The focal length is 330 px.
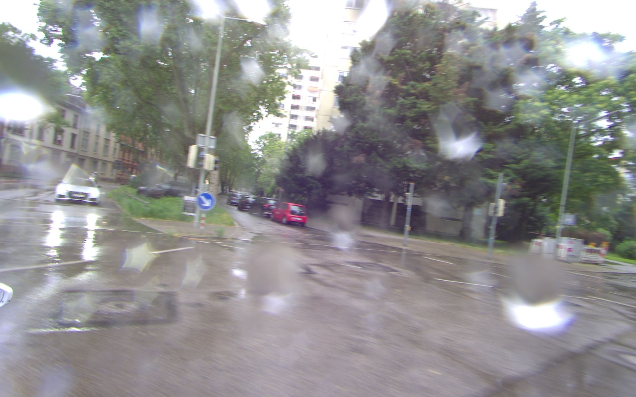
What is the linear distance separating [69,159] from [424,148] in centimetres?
5731

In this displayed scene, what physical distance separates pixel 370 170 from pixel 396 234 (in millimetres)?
4952

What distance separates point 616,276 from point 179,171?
2194 centimetres

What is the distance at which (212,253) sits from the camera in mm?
11055

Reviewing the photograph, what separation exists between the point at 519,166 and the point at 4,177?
5036cm

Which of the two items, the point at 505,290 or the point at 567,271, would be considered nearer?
the point at 505,290

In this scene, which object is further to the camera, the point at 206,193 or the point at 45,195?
the point at 45,195

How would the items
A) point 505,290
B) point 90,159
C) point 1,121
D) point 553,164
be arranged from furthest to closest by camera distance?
1. point 90,159
2. point 1,121
3. point 553,164
4. point 505,290

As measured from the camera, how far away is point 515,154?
22.1 meters

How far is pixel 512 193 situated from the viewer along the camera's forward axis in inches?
820

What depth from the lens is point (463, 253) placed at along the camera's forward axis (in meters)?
18.2

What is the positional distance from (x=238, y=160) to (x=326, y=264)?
4.94 metres

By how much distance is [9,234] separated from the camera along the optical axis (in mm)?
7571

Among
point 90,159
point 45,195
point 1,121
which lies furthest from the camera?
point 90,159

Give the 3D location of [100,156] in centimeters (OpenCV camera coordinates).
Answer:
(-4283, -958, 6391)

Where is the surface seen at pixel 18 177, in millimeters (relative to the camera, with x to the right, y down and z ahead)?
(-35531, -3353, 38524)

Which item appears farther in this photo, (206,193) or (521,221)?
(521,221)

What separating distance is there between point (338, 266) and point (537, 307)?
4.56 m

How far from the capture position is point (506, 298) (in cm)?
742

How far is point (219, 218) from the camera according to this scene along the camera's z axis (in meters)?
17.0

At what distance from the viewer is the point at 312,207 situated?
35436 mm

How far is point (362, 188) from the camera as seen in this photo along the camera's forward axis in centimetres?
3317

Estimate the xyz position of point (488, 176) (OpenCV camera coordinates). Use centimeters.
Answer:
(1079, -192, 2087)
